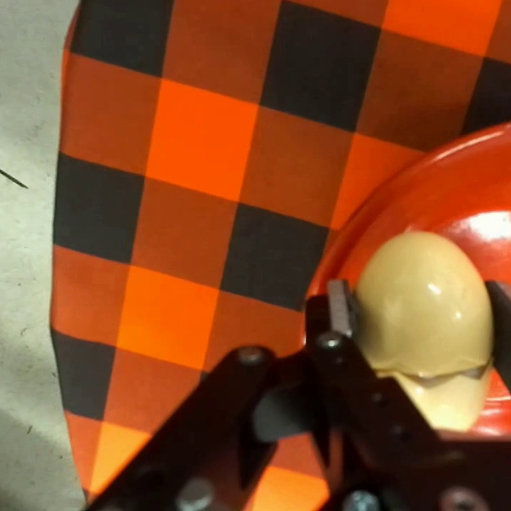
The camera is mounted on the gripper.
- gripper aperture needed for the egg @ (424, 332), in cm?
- 3.8 centimetres
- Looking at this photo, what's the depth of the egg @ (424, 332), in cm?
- 14.7 centimetres
